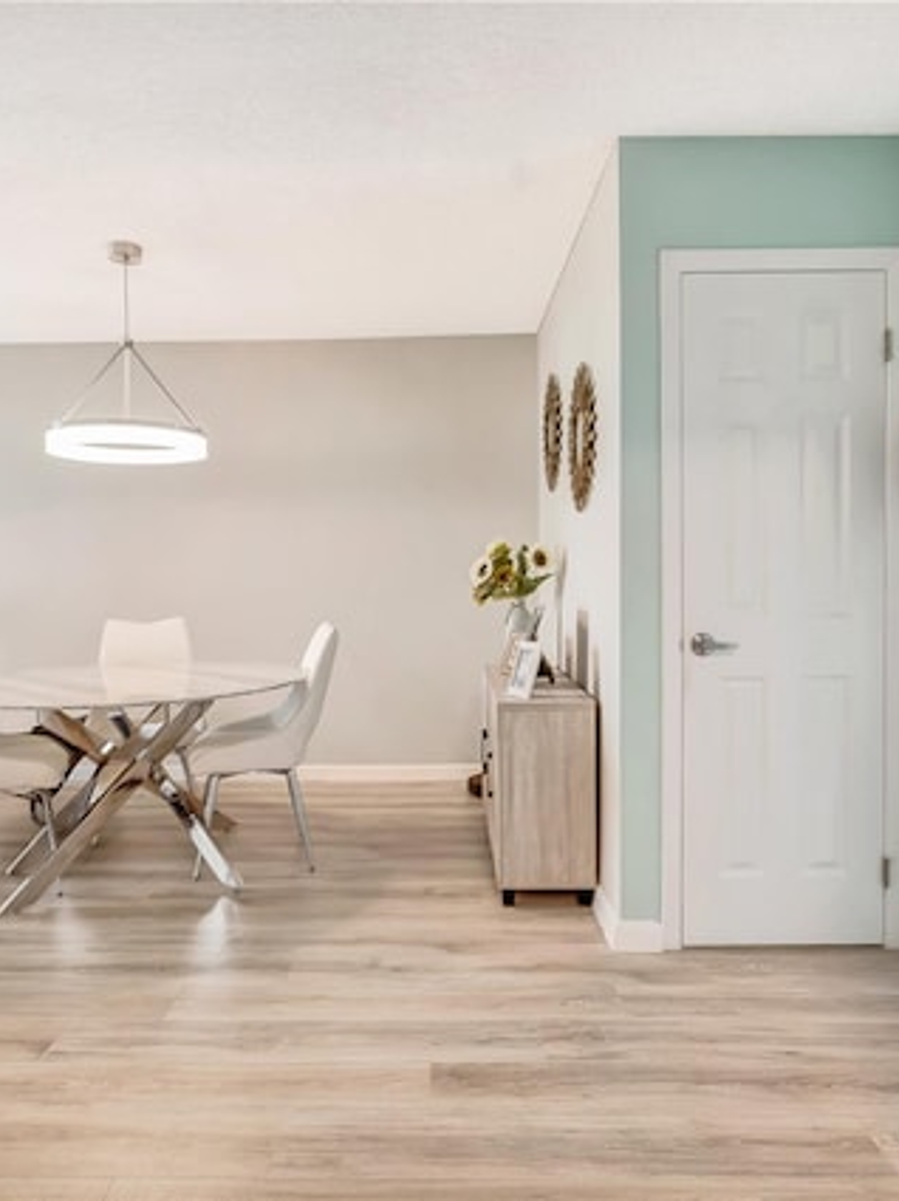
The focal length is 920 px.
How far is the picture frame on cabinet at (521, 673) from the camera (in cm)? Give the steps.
Opposite edges: (532, 640), (516, 699)
Real span ≈ 20.9 cm
Span in the image = √((532 − 516)² + (699 − 640)²) = 61 px
Distance from the camera = focal length × real span / span in the image = 920 × 20.9 / 61 = 315.2 cm
